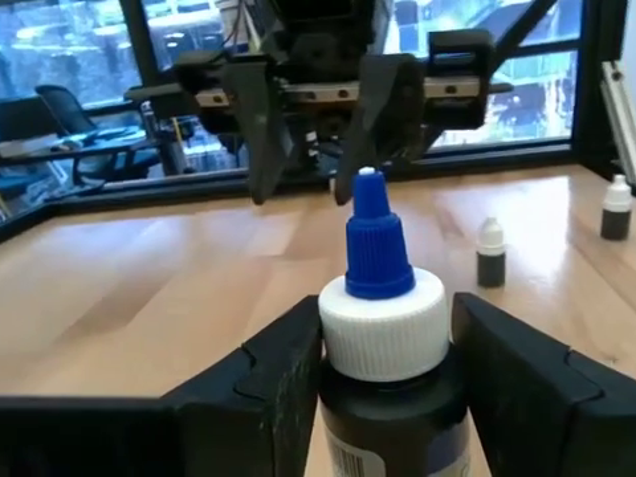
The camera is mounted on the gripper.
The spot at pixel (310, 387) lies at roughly 8.8cm from the camera.
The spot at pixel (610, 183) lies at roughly 44.3cm from the camera.
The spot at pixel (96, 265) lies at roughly 43.3cm from the camera.
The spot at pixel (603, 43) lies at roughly 45.4cm from the camera.
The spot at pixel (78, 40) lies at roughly 314.4cm from the camera.
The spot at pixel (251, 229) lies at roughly 46.4cm from the camera.
